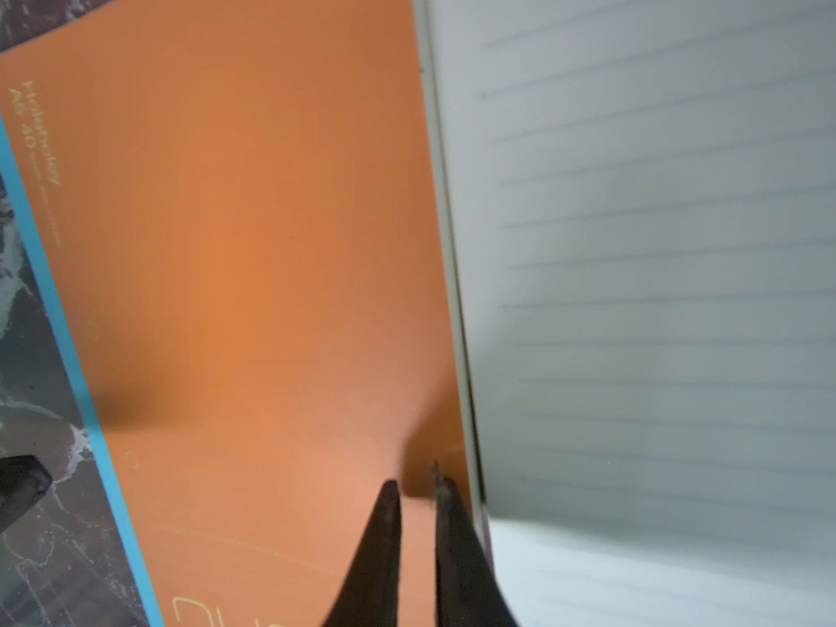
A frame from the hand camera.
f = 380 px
Suppose the lined page located at 707,112 gets nudged to the right in the picture; would it end up more centred?
(a) no
(b) yes
=> a
After spinning the image half a turn, is the lined page located at 707,112 on the left-hand side?
(a) no
(b) yes
=> b
